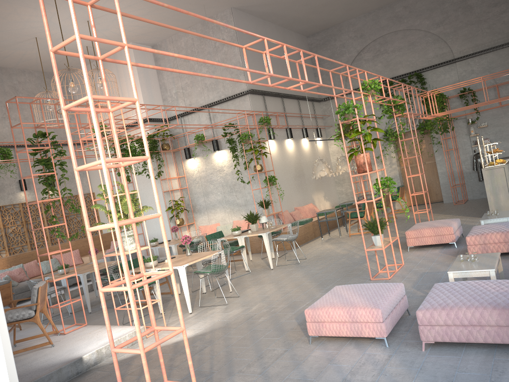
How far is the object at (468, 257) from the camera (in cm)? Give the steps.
Opposite edges: (460, 257), (477, 257)
Actual span ≈ 22.3 cm
Span in pixels = 477 − 460 = 17 px
Focal length ≈ 440 px
Depth = focal length × actual span / span in pixels = 440 × 22.3 / 17 = 577.2 cm
